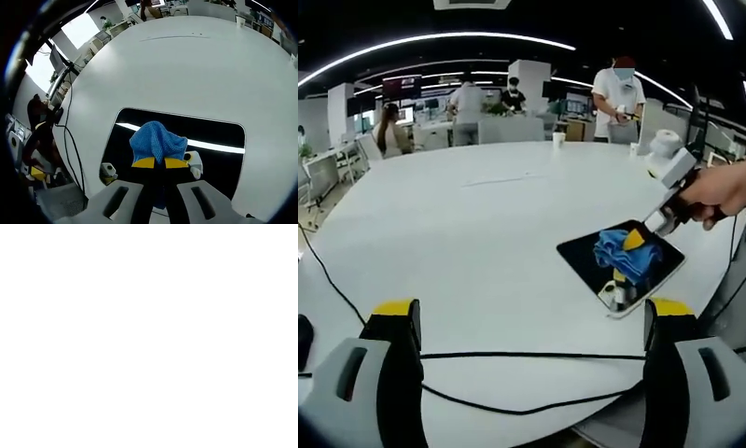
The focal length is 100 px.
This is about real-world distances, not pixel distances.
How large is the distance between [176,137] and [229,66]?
0.719ft

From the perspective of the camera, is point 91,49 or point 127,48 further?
point 91,49

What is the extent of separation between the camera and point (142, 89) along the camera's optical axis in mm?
203

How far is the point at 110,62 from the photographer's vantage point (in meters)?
0.33

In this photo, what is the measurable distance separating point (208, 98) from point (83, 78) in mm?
517

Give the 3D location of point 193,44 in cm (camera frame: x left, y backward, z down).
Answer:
(-12.4, -23.6, -21.9)

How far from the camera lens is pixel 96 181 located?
14.2 cm

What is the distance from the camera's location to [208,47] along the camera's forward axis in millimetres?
214

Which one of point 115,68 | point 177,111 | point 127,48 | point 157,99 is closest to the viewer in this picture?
point 177,111

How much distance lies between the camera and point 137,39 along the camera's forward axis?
1.229ft

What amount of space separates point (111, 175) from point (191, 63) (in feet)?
0.95

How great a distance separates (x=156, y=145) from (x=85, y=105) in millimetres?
273

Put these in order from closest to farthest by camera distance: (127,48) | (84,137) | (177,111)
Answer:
(177,111) → (84,137) → (127,48)

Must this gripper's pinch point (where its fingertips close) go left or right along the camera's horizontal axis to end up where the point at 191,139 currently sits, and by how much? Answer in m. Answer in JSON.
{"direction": "right", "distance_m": 0.042}

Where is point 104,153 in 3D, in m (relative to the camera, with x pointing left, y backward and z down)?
(0.098, -0.162, 0.078)

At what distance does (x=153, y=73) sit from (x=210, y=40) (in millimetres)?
261

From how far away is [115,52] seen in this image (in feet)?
1.22

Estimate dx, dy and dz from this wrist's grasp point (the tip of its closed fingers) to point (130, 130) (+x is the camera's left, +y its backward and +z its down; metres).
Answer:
(0.052, -0.037, -0.026)

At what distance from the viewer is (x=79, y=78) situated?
0.41 m

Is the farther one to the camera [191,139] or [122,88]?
[122,88]

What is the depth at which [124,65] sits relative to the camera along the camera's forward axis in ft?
0.91

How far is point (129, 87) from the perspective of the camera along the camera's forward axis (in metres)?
0.22

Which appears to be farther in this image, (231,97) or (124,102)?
(124,102)

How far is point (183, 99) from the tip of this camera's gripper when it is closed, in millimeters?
96

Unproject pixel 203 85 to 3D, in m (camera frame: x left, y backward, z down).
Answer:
(-0.094, -0.165, -0.053)

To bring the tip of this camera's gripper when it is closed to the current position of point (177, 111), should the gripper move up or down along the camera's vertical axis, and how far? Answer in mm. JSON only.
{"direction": "up", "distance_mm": 59}

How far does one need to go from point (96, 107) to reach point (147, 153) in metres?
0.20
